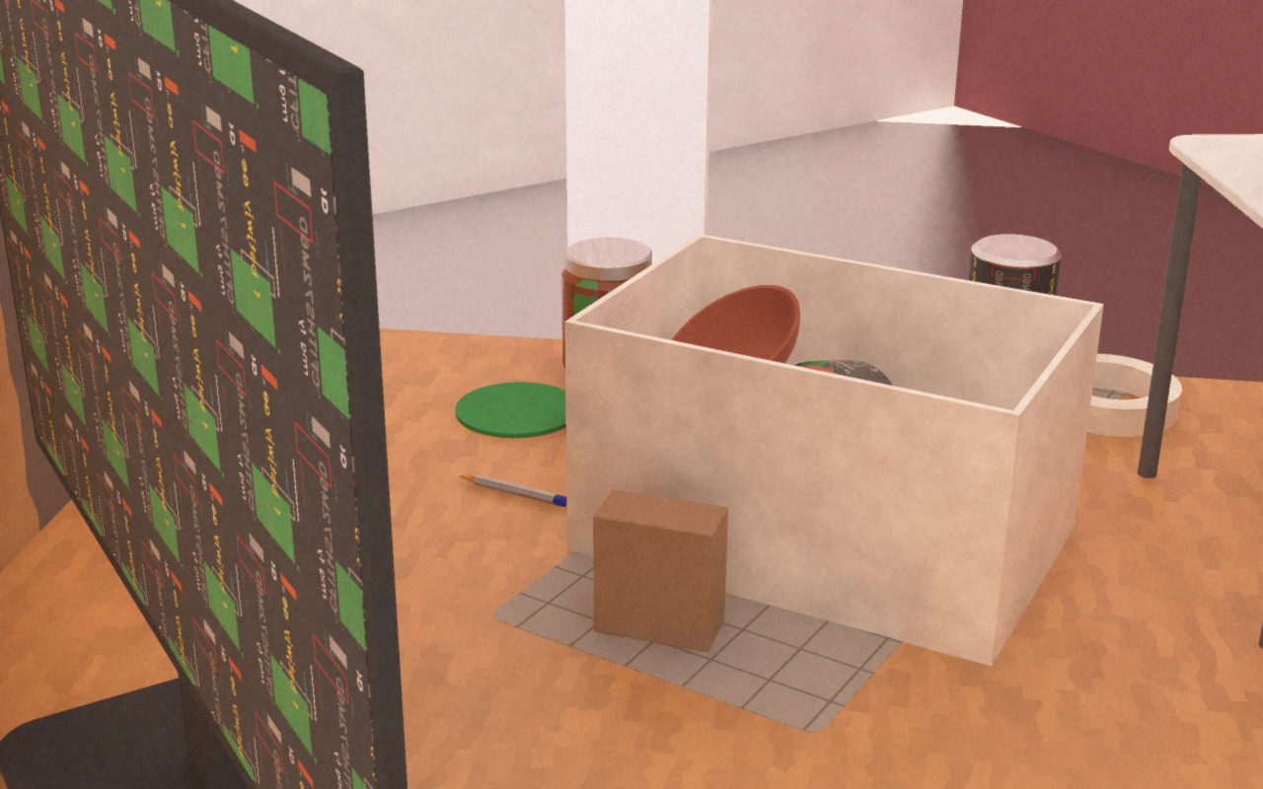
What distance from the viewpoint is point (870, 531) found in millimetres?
1034

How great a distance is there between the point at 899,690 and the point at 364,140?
0.620 m

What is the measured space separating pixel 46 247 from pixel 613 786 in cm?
42.9

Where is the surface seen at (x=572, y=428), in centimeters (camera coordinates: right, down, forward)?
(-3.9, 2.3, 111.5)

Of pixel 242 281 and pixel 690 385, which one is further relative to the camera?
pixel 690 385

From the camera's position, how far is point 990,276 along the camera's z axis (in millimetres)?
1386

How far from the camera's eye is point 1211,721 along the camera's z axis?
38.46 inches

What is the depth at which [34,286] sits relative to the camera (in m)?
0.978

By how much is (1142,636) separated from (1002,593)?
112 mm

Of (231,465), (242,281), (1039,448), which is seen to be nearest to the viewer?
(242,281)

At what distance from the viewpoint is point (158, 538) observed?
0.823 meters

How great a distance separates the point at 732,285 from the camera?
4.081ft

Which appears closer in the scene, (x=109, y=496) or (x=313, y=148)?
(x=313, y=148)

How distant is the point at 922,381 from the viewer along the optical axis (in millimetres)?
1199

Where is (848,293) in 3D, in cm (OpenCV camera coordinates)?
(15.5, -7.3, 120.1)

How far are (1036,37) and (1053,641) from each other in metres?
4.763

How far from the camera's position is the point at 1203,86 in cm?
499.6

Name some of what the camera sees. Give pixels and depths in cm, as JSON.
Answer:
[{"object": "pencil", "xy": [516, 489], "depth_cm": 122.5}, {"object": "box", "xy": [659, 569], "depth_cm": 102.6}]
